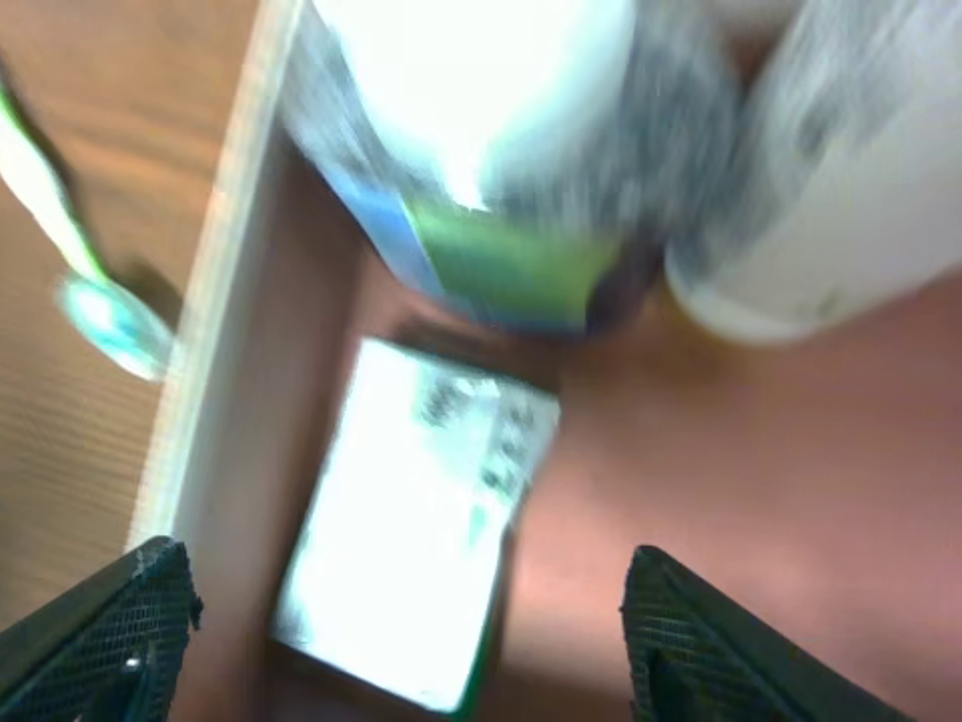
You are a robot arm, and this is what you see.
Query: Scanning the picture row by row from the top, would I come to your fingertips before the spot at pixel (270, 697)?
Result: yes
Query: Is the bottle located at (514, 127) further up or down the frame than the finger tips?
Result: up
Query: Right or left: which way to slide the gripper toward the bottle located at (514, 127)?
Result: right
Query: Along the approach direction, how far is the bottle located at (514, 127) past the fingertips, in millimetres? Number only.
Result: 20
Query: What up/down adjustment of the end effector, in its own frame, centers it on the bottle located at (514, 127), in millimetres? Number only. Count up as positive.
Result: 63
